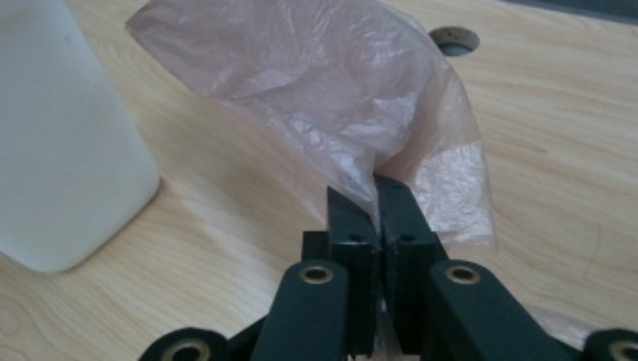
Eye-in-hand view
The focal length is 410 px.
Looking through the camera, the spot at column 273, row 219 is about 27.2 centimeters away.
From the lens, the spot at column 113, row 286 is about 25.6 centimeters away.
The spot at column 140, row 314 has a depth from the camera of 24.1 centimeters.
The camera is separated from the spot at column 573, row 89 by 31.2 centimeters.
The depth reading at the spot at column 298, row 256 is 25.0 centimeters.
